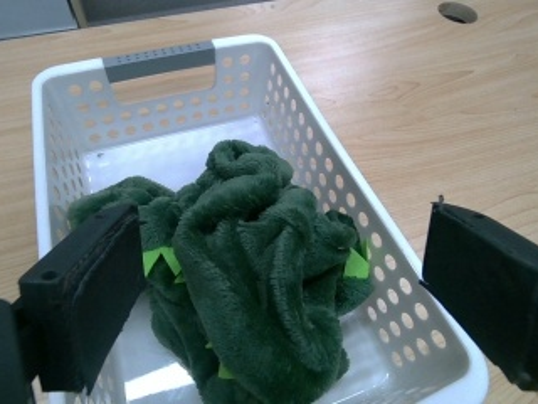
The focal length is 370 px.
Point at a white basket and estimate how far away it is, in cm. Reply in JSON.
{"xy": [108, 138], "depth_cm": 29.1}
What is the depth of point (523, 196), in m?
0.30
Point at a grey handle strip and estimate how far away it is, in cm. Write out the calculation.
Pixel: (187, 56)
Opposite edges: (107, 70), (214, 52)
Size in pixels = √((214 − 107)² + (70 − 52)²) = 109 px
Physical size ≈ 7.7 cm
Depth = focal length × physical size / size in pixels = 370 × 7.7 / 109 = 26.1 cm
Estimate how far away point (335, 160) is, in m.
0.22
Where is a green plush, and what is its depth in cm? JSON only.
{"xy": [254, 288], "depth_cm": 14.9}
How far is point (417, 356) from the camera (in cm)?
19.0
